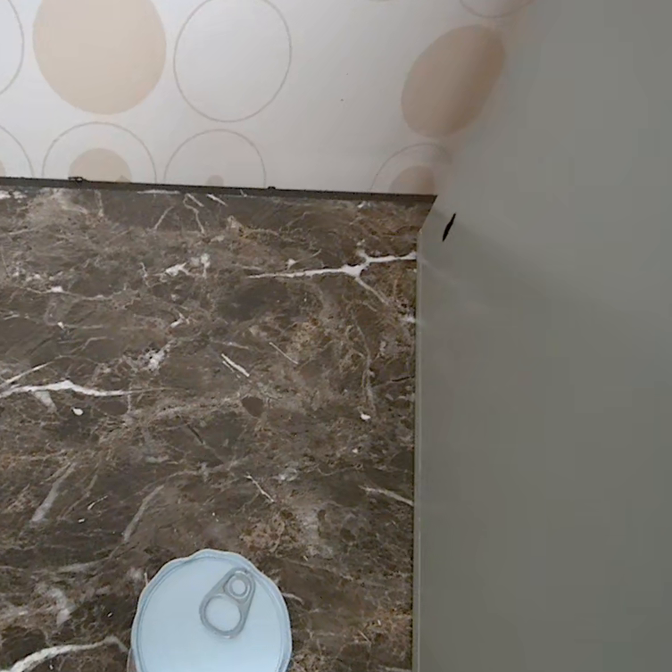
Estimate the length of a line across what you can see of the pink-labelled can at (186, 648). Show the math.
Actual size: about 7.3 cm
Endpoints: (130, 641), (289, 663)
Apparent size = sqrt((289 - 130)^2 + (663 - 641)^2) = 161 px
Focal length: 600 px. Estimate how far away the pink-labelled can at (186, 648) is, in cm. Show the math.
Distance = focal length * actual size / apparent size = 600 * 7.3 / 161 = 27.2 cm
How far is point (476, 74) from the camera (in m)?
0.583
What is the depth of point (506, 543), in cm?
28.7
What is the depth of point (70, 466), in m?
0.376
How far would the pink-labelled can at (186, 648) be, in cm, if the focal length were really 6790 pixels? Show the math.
Distance = focal length * actual size / apparent size = 6790 * 7.3 / 161 = 307.9 cm
